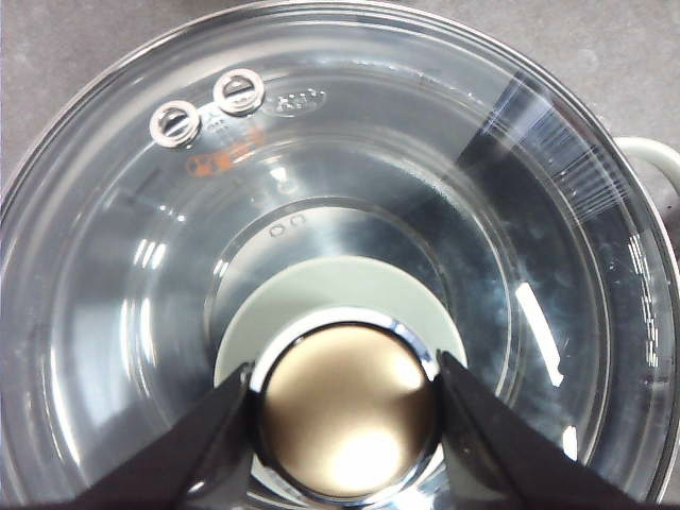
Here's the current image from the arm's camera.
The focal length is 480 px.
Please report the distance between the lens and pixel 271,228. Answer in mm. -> 249 mm.
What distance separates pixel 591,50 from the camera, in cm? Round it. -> 31 cm.
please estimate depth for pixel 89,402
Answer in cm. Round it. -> 18 cm.
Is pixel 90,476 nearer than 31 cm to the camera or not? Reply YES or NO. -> YES.
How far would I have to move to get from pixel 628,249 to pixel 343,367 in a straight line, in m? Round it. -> 0.12 m.
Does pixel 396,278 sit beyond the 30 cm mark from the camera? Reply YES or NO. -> NO.
